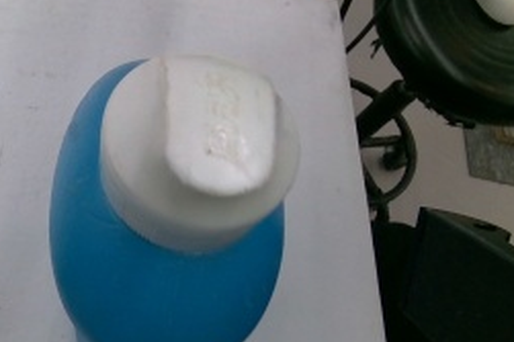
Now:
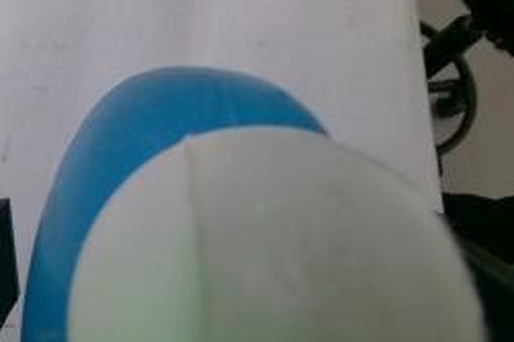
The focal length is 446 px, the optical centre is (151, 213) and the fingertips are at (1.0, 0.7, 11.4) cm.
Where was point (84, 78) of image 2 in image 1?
[70, 101]
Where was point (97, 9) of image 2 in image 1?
[83, 46]
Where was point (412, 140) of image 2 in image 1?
[345, 162]
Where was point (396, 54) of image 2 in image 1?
[330, 97]
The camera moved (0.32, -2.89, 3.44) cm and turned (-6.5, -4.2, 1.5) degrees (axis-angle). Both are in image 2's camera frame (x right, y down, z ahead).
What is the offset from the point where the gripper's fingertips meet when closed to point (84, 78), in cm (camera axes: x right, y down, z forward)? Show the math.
In image 1: (70, 101)
Lens distortion: small
Without the rotation = (70, 101) rotated by (6.5, 4.2, -1.5) degrees = (98, 49)
Disparity in y = 49 - 78 = -29 px
Pixels from centre = 49 - 213 = -164 px
Depth = (focal length * move down - pixels from centre * move ahead) / disparity = (446 * (-2.89) - (-164) * 3.44) / (-29) = (-1288.94 - (-564.16)) / (-29) = -724.78 / (-29) = 25.0 cm
Right of the camera = (x - centre x) * depth / focal length = (84 - 151) * 25.0 / 446 = -3.8 cm
Down from the camera = (y - centre y) * depth / focal length = (78 - 213) * 25.0 / 446 = -7.6 cm
From the fingertips = (right, down, depth) - fingertips = (-3.8, -7.6, 25.0) - (1.0, 0.7, 11.4) = (-4.8, -8.3, 13.6) cm
If I closed now, would that point be between the fingertips? no
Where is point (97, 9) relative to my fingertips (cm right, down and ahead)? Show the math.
In image 1: (83, 46)
Lens distortion: small
Without the rotation = (83, 46) rotated by (6.5, 4.2, -1.5) degrees = (108, -11)
Disparity in y = -11 - 9 = -20 px
Pixels from centre = -11 - 213 = -224 px
Depth = (focal length * move down - pixels from centre * move ahead) / disparity = (446 * (-2.89) - (-224) * 3.44) / (-20) = (-1288.94 - (-770.56)) / (-20) = -518.38 / (-20) = 25.9 cm
Right of the camera = (x - centre x) * depth / focal length = (97 - 151) * 25.9 / 446 = -3.1 cm
Down from the camera = (y - centre y) * depth / focal length = (9 - 213) * 25.9 / 446 = -11.8 cm
From the fingertips = (right, down, depth) - fingertips = (-3.1, -11.8, 25.9) - (1.0, 0.7, 11.4) = (-4.1, -12.5, 14.5) cm
If I closed now, would that point be between the fingertips? no
